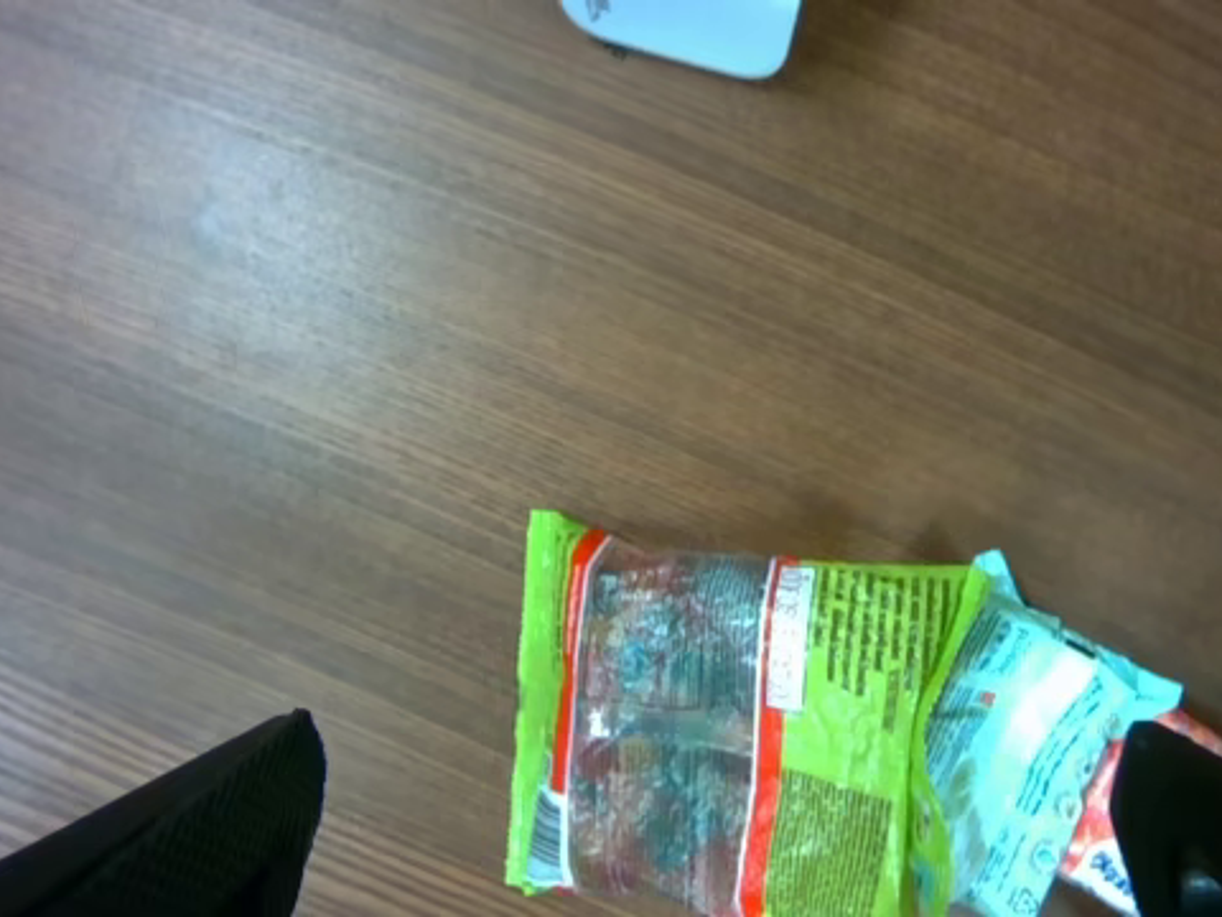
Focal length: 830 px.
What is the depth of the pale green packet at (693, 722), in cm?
28.0
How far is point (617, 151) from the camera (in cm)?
32.5
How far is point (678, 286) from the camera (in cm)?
32.3
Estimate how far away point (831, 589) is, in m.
0.26
